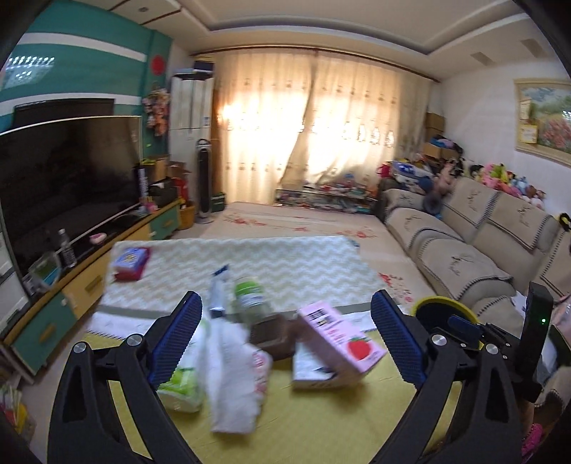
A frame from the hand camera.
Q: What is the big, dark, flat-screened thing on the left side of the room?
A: A television
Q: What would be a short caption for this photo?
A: Gripper over a cluttered table in a living room
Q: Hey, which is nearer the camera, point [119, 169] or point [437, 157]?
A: point [119, 169]
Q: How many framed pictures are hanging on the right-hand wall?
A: One
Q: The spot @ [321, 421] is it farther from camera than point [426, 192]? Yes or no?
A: no
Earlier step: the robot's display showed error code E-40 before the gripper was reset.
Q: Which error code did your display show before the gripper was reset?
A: E-40
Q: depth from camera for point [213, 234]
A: 1.78 meters
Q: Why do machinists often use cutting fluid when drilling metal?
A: It cools and lubricates the drill bit so that it cuts better and lasts longer.
